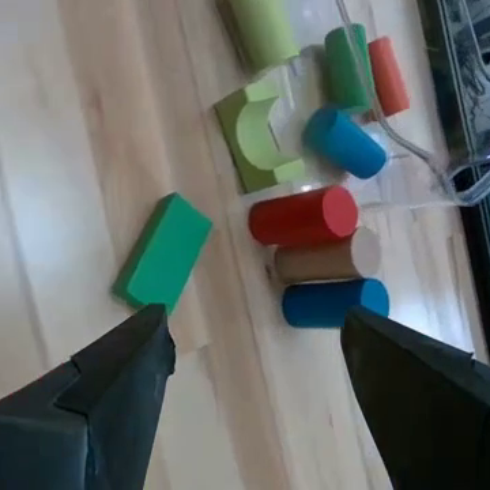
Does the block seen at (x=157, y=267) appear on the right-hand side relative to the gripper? No
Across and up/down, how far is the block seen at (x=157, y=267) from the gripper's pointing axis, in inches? Left by 1.7 inches / down by 1.2 inches
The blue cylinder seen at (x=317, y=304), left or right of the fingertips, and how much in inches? Right by 1.9 inches
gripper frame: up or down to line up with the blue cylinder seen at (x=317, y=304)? Down
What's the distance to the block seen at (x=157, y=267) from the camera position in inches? About 8.7 inches
